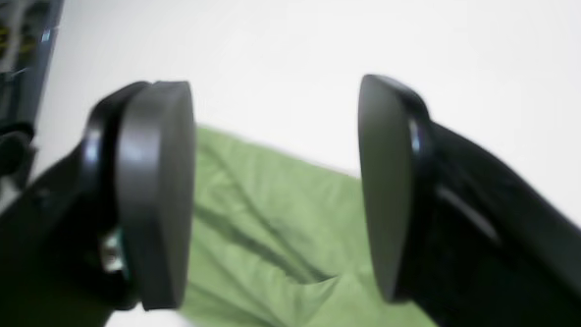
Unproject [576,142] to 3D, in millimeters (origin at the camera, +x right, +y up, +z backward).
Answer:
(131, 10, -251)

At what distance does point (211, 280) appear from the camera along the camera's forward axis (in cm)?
40.9

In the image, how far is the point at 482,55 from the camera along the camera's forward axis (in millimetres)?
294

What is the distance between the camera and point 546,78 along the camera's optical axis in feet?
0.874

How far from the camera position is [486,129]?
0.284 m

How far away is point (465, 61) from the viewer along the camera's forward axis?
30.2 cm

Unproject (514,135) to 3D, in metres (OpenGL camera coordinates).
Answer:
(0.111, 0.015, -0.272)

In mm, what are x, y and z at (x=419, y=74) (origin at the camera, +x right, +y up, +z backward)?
(76, 54, -322)

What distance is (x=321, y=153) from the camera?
0.366 m

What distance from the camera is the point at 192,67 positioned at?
0.502 m

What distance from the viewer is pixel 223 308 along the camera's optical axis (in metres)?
0.400

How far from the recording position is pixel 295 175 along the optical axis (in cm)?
37.8

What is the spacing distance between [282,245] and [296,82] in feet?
0.392

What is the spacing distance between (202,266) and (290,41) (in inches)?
7.33

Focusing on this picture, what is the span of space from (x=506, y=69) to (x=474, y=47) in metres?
0.025
